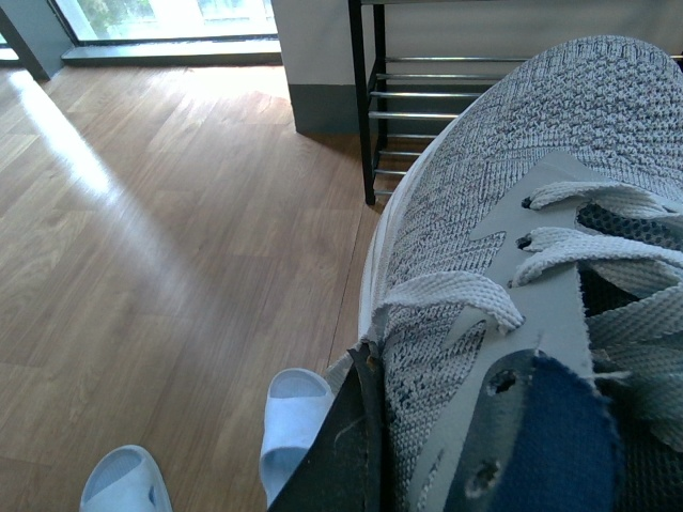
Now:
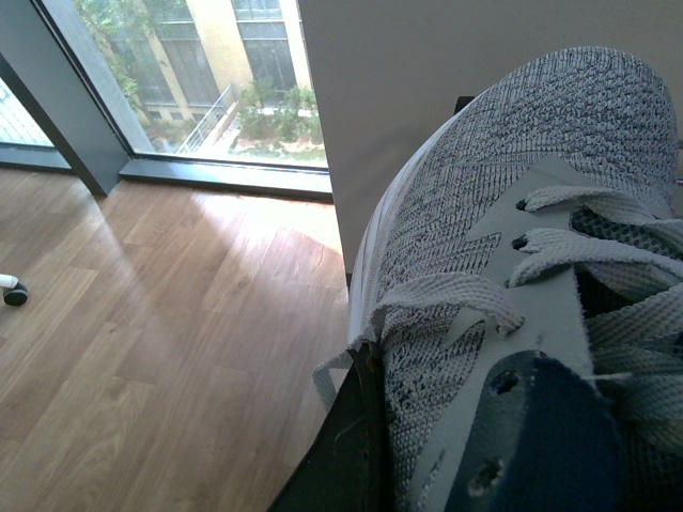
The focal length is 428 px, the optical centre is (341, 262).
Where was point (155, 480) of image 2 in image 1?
hidden
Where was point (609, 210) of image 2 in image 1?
moved
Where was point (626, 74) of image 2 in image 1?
moved
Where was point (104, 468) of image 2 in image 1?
hidden
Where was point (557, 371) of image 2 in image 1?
on the gripper
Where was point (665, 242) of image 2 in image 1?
on the gripper
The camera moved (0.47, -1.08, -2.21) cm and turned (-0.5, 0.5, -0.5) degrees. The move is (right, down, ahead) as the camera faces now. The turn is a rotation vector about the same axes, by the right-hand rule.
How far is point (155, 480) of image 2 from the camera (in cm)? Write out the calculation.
In image 1: hidden, so can't triangulate
Depth by eye: about 85.2 cm
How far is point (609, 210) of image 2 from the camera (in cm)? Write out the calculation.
In image 1: it moved, so can't triangulate
Depth by eye: about 9.4 cm
